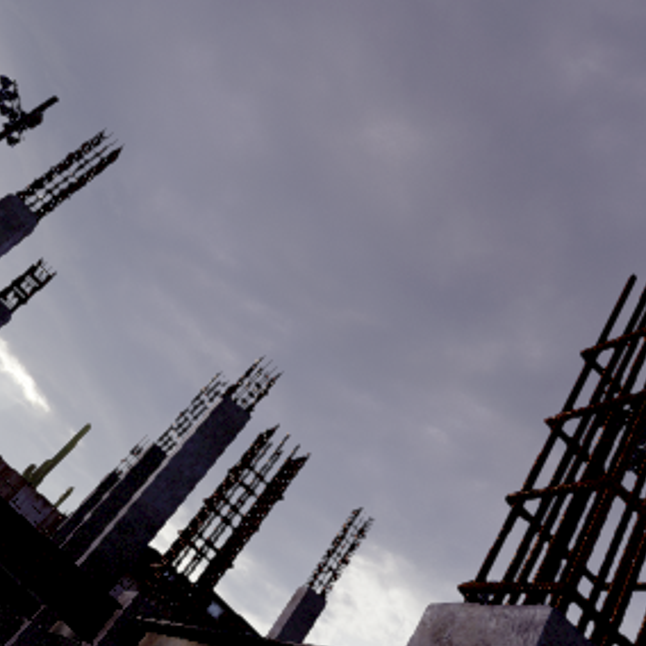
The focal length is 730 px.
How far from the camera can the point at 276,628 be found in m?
17.1

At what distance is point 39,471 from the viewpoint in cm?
5027

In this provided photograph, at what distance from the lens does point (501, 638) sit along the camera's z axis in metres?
2.16

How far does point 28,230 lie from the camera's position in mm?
12209

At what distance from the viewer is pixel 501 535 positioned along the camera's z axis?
270cm

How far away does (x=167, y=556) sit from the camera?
6838 millimetres

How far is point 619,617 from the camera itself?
2638mm

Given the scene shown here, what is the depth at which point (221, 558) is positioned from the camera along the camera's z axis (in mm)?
7075

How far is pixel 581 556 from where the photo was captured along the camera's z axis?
2.28 metres
